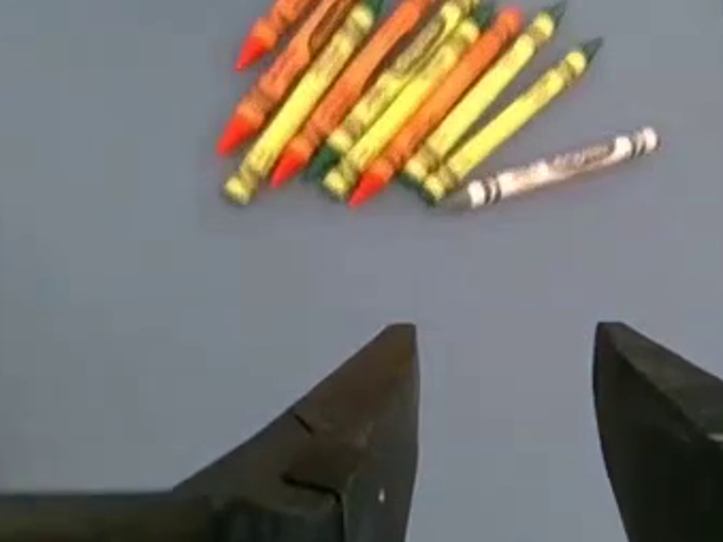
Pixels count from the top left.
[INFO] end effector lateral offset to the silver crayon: Right: 45 millimeters.
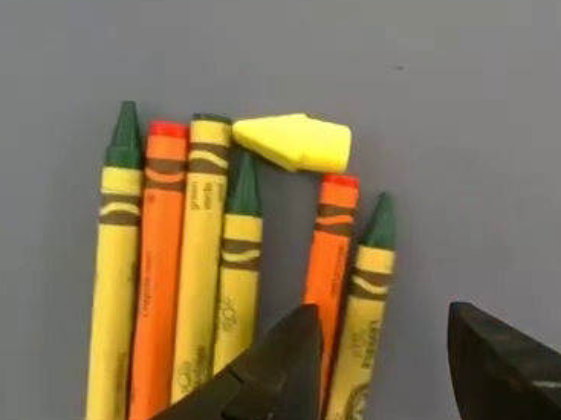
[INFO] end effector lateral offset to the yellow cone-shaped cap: Left: 18 millimeters.
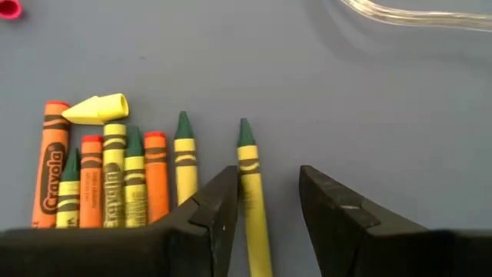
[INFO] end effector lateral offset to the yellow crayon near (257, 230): Left: 6 millimeters.
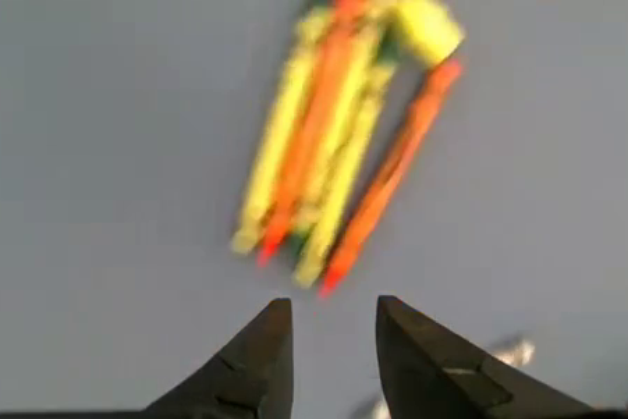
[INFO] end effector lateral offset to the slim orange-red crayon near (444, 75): Right: 43 millimeters.
